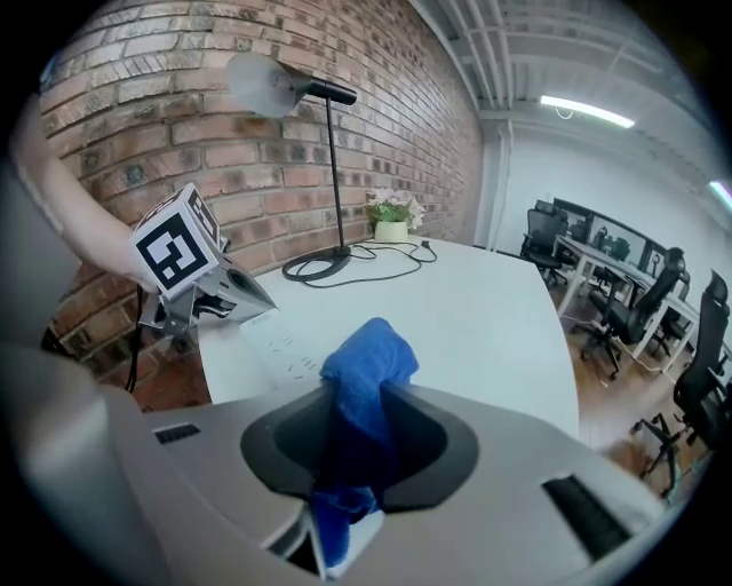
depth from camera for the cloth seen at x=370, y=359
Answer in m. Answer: 0.10m from the camera.
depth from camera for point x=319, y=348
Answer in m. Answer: 0.20m.
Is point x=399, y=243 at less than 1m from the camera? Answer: yes
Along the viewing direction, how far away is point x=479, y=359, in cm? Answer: Somewhere near 17cm.
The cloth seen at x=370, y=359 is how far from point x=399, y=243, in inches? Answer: Just about 22in.
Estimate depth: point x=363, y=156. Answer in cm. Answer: It's roughly 51cm from the lens.
